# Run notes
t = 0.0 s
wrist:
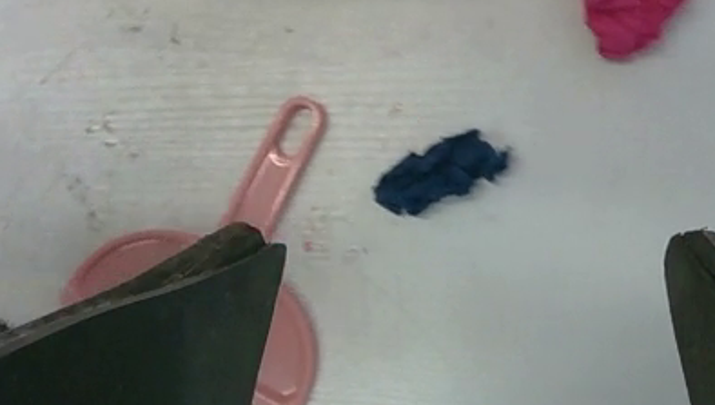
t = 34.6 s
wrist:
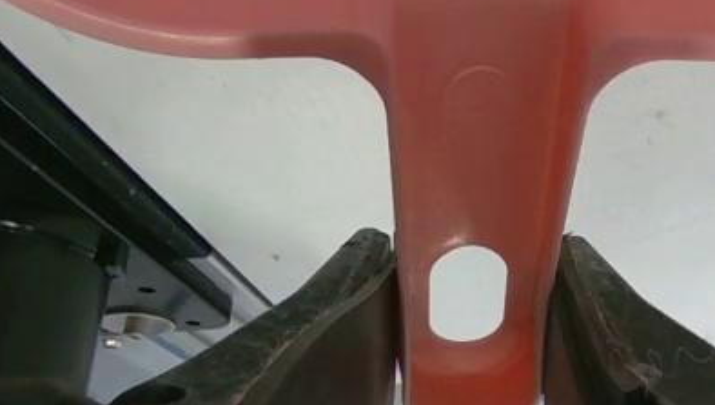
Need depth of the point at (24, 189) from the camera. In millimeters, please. Estimated at 238 mm.
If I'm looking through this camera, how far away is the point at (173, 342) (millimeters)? I'd estimate 386 mm.
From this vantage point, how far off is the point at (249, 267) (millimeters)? That's 307 mm.
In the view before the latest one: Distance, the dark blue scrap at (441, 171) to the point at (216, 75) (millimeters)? ~117 mm
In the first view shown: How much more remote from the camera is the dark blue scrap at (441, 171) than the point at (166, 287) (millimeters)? Looks like 240 mm.
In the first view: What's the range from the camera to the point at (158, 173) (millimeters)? 386 mm from the camera.
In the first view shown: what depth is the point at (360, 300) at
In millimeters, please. 368 mm, roughly.
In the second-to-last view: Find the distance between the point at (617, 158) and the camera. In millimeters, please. 348 mm, roughly.
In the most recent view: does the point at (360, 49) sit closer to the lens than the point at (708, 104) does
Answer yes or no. Yes.
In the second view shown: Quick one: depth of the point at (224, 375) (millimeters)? 80 mm.
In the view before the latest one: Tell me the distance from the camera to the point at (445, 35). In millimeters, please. Roughly 364 mm from the viewpoint.
